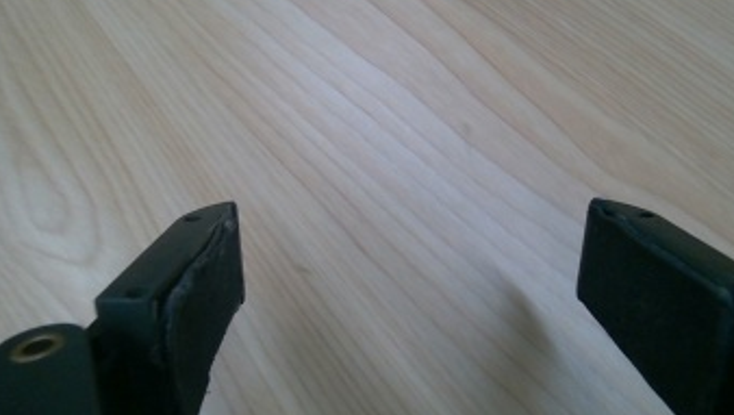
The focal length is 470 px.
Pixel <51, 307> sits 12.1 centimeters from the camera.
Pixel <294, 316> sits 11.9 centimeters from the camera.
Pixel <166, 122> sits 14.3 centimeters from the camera.
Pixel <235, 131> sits 14.1 centimeters from the camera.
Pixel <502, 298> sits 12.0 centimeters from the camera.
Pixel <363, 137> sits 14.0 centimeters from the camera.
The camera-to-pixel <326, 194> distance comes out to 13.2 centimeters.
